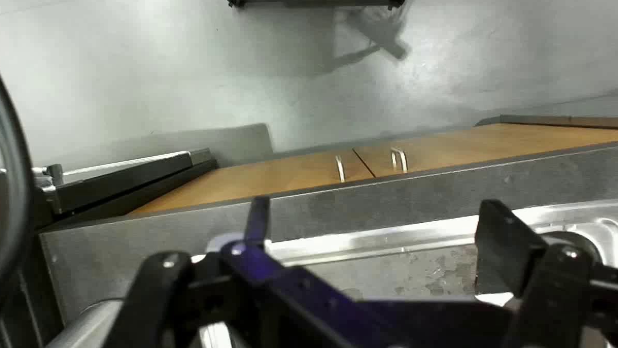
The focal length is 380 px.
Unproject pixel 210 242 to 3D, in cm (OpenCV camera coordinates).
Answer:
(-12.4, 8.6, 47.4)

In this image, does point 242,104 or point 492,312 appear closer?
point 492,312

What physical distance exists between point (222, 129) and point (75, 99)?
59.0 centimetres

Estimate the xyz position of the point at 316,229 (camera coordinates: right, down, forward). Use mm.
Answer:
(10, 69, 465)

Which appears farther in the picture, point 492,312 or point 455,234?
point 455,234

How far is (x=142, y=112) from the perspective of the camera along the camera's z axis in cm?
148.3

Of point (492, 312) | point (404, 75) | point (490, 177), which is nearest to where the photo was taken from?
point (492, 312)

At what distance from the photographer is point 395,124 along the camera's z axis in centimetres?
146.8

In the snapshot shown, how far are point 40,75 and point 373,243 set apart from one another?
158.6 centimetres

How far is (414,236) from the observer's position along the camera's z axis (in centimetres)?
45.8

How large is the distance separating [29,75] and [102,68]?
0.297 m

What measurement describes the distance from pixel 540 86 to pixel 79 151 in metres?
1.819

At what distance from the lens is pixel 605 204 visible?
446mm

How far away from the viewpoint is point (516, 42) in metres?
1.414

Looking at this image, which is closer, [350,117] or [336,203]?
[336,203]

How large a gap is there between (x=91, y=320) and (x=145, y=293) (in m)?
0.462

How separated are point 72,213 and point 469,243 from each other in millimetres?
604

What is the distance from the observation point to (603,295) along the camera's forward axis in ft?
0.362

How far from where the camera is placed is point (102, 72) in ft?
4.796

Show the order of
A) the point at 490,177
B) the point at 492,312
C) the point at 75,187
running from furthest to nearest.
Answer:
the point at 75,187 → the point at 490,177 → the point at 492,312

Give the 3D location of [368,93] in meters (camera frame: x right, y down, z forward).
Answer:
(0.230, -0.310, 1.451)

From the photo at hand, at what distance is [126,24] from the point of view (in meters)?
1.428

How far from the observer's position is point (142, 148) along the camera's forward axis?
150.9 centimetres
